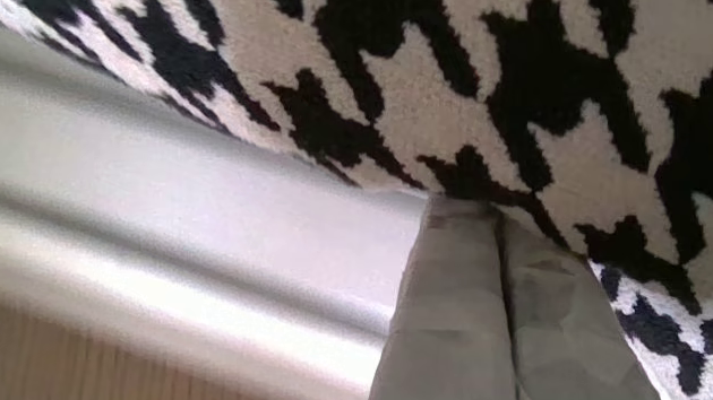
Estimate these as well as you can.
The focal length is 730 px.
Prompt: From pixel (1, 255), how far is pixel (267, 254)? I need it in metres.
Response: 0.089

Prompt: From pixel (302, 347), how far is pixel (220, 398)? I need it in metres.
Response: 0.102

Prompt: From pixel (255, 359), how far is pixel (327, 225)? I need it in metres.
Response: 0.048

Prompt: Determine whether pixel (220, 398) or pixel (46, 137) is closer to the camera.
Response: pixel (46, 137)

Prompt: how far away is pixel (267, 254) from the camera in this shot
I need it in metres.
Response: 0.219

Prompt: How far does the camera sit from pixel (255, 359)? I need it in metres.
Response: 0.224

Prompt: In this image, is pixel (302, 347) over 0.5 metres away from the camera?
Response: No

